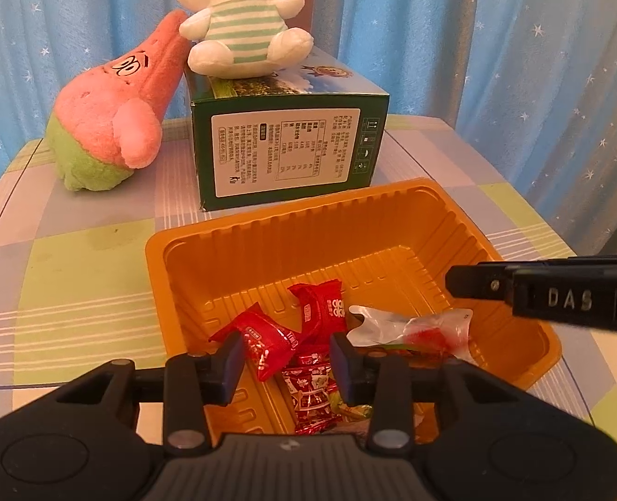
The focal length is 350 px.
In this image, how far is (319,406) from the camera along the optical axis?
22.1 cm

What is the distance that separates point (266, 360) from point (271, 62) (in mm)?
262

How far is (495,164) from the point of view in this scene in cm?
76.5

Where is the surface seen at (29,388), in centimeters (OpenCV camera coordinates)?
(-22.4, 11.2, 19.8)

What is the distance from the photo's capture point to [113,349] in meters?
0.241

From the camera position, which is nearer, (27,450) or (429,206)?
(27,450)

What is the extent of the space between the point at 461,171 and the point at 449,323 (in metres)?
0.320

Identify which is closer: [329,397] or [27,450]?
[27,450]

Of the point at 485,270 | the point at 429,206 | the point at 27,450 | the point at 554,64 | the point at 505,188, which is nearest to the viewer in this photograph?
the point at 27,450

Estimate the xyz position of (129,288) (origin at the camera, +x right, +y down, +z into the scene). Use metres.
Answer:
(-0.160, 0.034, 0.282)

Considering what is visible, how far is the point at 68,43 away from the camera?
474mm

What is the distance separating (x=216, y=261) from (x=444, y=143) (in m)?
0.472

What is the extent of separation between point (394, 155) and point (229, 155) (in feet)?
0.907

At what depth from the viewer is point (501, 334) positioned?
267 mm

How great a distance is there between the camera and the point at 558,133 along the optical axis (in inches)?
27.79

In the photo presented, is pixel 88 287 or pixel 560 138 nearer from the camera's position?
pixel 88 287

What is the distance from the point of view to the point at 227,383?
9.3 cm

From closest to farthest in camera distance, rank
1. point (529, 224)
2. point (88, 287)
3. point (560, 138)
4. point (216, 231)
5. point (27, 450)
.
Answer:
point (27, 450) → point (216, 231) → point (88, 287) → point (529, 224) → point (560, 138)

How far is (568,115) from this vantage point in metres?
0.662

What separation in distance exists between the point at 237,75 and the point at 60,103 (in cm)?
21.4

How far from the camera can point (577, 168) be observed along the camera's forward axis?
779 mm

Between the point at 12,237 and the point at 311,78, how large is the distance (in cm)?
38.5

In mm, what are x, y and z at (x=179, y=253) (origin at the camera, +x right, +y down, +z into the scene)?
(-94, 2, 243)
